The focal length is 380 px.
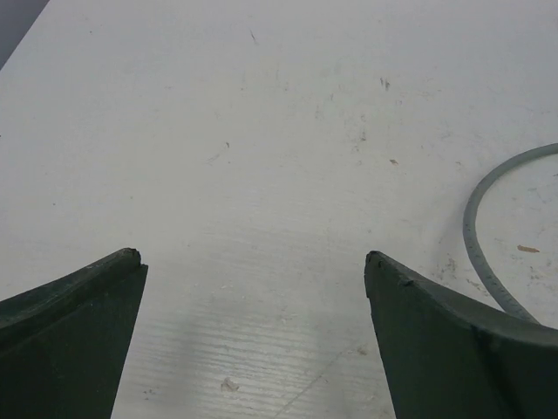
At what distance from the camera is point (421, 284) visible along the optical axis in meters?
0.10

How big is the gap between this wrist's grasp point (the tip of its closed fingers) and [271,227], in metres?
0.09

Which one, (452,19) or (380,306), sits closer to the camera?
(380,306)

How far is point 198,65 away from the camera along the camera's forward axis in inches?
12.03

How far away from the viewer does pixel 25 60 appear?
0.30m

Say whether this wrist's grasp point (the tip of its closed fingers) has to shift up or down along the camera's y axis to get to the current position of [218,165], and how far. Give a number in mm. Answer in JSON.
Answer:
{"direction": "up", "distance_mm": 49}

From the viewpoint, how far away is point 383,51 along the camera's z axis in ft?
1.06

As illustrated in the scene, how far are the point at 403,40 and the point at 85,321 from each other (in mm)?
331

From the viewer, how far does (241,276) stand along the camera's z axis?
0.22 metres

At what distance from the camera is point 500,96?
30.0cm

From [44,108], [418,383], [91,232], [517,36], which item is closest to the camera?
[418,383]

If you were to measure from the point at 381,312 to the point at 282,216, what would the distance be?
0.396ft

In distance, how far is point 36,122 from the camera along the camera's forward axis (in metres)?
0.27

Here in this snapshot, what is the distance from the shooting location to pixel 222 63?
0.31 metres

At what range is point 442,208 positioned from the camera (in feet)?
0.81

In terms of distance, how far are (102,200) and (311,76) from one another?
0.18m

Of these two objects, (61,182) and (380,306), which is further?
(61,182)

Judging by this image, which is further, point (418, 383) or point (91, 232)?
point (91, 232)

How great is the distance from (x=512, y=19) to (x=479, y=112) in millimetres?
130

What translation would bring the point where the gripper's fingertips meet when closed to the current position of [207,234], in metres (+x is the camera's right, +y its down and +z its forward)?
(-0.034, -0.003, 0.082)

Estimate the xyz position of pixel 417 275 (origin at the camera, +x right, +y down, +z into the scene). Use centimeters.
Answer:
(4.1, 1.9, 11.2)

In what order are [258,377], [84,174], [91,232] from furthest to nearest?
[84,174] → [91,232] → [258,377]

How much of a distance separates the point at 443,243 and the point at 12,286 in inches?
10.10

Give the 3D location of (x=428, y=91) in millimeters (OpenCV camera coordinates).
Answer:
(117, -92, 300)

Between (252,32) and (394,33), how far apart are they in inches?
4.90

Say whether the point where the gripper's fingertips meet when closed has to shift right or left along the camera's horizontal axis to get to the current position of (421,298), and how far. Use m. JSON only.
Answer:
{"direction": "right", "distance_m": 0.046}

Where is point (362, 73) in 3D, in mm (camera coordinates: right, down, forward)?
(67, -109, 307)
